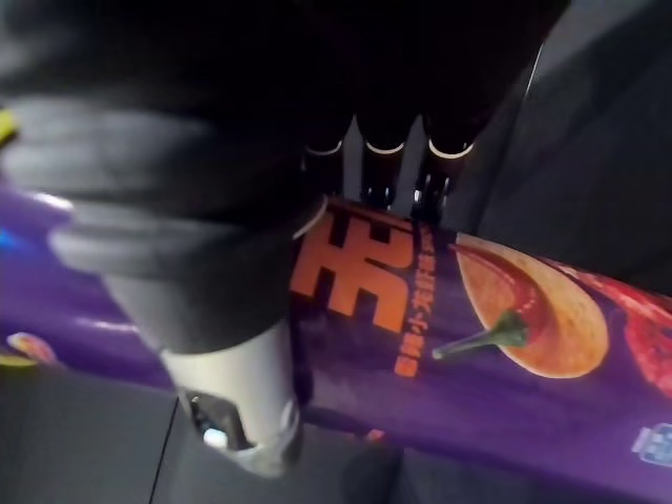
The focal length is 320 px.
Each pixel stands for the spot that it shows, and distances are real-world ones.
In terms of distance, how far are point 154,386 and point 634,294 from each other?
0.137m

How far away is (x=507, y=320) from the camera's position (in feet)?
0.270

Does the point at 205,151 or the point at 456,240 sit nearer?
the point at 205,151

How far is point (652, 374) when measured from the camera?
0.267 feet

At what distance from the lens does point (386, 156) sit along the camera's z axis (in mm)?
121

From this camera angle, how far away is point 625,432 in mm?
80

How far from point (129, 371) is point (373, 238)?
0.237ft

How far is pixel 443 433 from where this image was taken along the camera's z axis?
0.081m

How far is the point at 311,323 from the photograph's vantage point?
3.10 inches

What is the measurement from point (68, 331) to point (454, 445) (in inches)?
3.94

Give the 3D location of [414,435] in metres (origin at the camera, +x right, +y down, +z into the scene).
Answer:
(0.022, 0.044, 0.082)

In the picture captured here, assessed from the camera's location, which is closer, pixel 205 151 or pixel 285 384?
pixel 205 151

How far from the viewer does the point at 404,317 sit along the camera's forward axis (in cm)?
8.0

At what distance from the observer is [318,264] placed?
82 mm

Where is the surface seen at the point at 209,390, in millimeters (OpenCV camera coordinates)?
(-25, 26, 65)

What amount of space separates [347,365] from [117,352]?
2.22 inches

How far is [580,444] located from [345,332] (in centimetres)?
6.8

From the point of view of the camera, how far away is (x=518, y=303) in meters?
0.084

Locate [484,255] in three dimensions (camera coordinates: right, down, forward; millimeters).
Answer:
(45, -3, 92)

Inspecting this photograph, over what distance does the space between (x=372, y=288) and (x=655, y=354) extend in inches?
3.07

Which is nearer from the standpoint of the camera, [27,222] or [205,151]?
[205,151]
